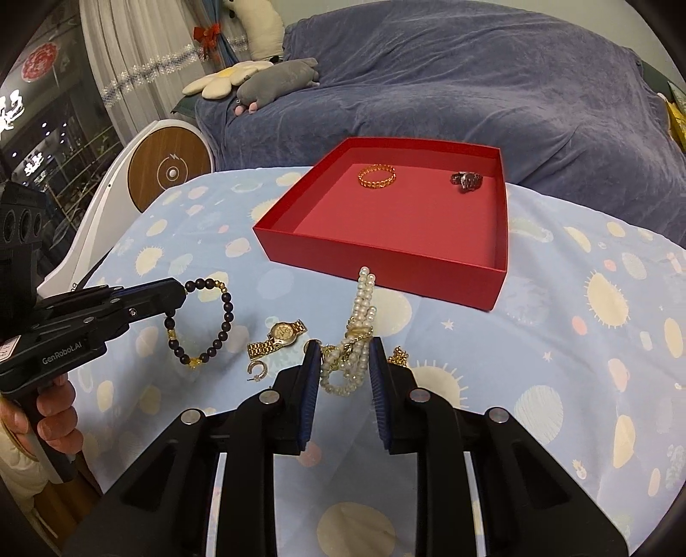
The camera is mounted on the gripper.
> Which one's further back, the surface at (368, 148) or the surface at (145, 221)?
surface at (145, 221)
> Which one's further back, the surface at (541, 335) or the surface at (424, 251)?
surface at (424, 251)
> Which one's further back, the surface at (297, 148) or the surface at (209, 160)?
surface at (209, 160)
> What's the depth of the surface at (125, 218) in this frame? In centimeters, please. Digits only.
81.0
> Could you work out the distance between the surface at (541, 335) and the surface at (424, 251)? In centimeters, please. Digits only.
14.2
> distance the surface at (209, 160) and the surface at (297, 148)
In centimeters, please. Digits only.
52.3
